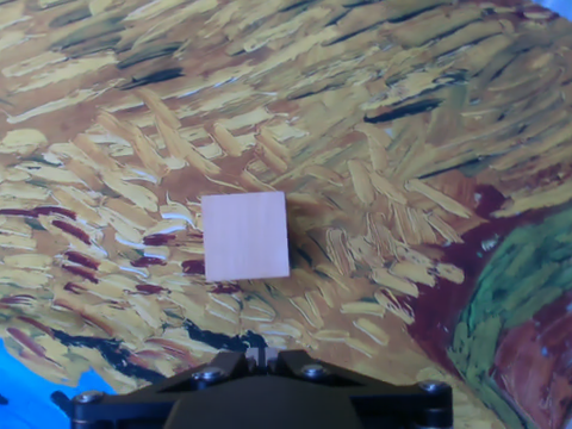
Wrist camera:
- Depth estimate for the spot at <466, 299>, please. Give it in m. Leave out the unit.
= 0.439
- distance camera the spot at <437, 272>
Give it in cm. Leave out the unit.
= 43.7
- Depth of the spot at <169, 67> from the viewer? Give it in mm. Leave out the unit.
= 421
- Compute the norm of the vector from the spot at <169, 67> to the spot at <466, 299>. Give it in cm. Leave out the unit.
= 30.0
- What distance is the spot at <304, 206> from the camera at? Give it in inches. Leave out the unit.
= 16.9
